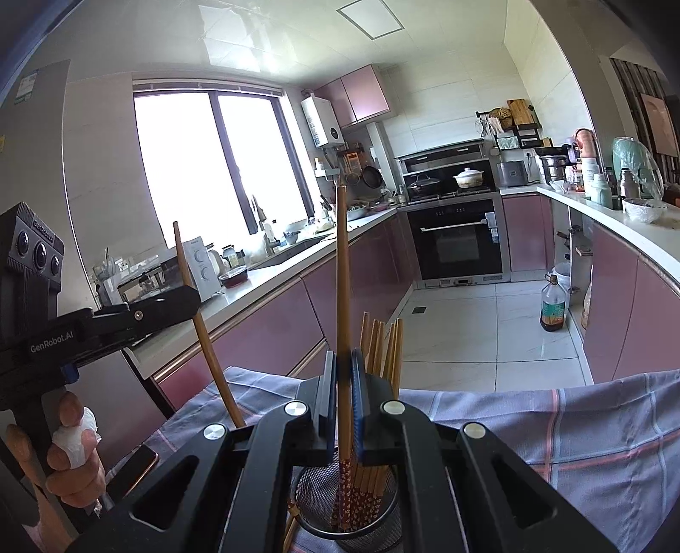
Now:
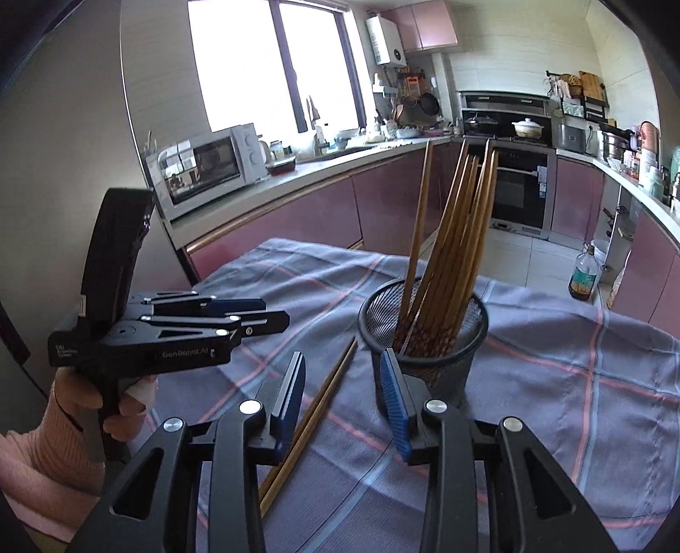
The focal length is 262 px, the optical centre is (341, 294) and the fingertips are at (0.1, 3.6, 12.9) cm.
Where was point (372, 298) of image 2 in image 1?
[299, 480]
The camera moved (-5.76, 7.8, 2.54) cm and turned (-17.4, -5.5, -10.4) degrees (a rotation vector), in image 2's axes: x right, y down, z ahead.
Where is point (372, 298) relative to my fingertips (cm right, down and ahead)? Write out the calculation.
Same point in image 1: (299, 480)
Lens distortion: too large to triangulate
Estimated depth ≈ 19.3 cm
Right of the camera = (x − centre x) × depth ÷ focal length = (372 − 341) × 19.3 ÷ 262 = 2.3 cm
Down from the camera = (y − centre y) × depth ÷ focal length = (298 − 294) × 19.3 ÷ 262 = 0.3 cm
Offset = (right, down, depth) − fingertips = (2.3, 0.3, 19.3) − (0.1, 3.6, 12.9) = (2.2, -3.3, 6.4) cm
Between the fingers? no
